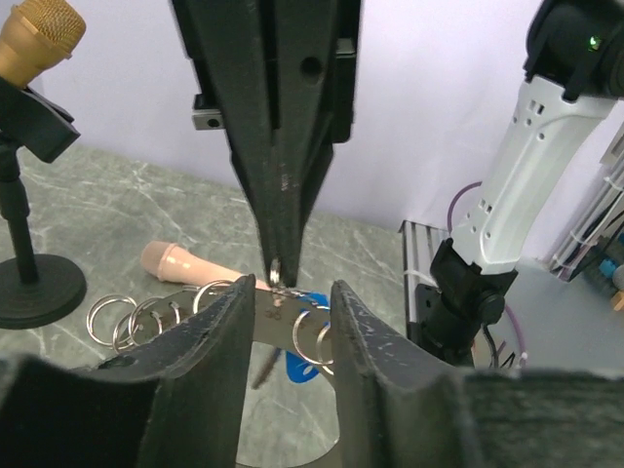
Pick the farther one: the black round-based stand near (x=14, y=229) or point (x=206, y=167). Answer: point (x=206, y=167)
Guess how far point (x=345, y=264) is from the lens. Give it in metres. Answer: 0.656 m
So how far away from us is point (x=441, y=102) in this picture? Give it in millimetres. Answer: 675 mm
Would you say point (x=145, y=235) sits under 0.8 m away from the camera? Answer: yes
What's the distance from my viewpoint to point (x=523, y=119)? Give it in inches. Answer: 15.0 in
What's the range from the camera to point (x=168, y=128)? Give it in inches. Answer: 30.5 in
